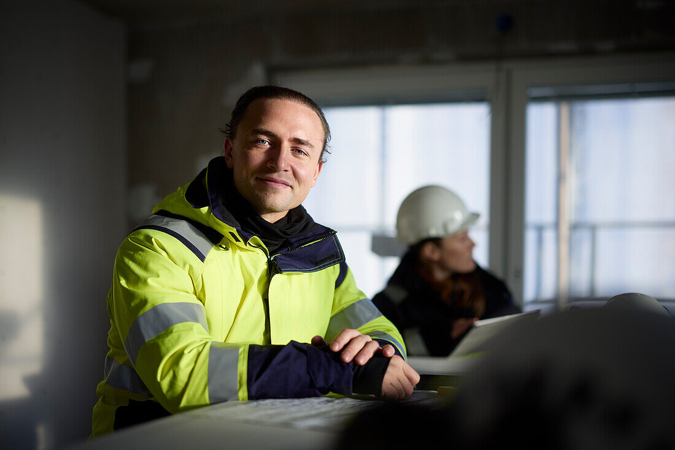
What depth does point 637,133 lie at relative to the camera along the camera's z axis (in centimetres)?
361

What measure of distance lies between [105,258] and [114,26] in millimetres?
1733

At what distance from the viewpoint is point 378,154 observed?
3.98 metres

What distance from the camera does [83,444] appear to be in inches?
22.4

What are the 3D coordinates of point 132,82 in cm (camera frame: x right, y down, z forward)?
(-159, -110, 425)

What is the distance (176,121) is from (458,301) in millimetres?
2629

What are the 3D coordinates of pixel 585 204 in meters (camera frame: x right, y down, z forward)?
(1.65, -0.14, 3.66)

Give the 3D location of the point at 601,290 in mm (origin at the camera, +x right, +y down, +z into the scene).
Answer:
(1731, 433, 3613)

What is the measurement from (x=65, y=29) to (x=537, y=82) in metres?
3.12

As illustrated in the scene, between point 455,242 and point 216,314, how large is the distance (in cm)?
181

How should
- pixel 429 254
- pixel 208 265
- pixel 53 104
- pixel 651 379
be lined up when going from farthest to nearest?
pixel 53 104 > pixel 429 254 > pixel 208 265 > pixel 651 379

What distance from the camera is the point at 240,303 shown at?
1228 mm

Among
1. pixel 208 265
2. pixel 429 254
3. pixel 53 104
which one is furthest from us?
pixel 53 104

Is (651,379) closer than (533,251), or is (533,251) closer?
(651,379)

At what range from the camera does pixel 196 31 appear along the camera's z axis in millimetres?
4141

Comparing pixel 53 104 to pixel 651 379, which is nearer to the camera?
pixel 651 379

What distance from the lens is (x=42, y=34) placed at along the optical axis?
3367mm

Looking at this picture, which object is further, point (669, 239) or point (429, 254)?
point (669, 239)

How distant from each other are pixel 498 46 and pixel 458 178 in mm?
912

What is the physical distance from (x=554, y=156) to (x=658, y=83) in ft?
2.56

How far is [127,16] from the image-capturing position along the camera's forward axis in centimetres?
408

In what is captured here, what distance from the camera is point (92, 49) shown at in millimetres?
3850

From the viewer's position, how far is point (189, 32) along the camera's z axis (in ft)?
13.6
